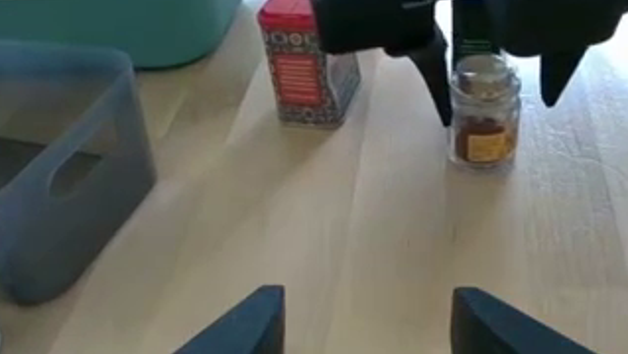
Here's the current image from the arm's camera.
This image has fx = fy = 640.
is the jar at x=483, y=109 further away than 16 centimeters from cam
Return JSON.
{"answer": true}

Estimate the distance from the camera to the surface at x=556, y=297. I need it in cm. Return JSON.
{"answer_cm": 30.3}

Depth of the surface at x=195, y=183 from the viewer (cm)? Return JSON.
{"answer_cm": 40.4}

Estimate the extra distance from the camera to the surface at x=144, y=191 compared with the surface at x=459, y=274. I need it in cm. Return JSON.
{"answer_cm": 7.7}

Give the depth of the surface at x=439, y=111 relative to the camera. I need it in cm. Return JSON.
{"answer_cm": 35.4}

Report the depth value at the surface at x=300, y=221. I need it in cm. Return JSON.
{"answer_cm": 36.7}

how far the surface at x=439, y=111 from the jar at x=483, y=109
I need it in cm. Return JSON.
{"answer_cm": 2.3}

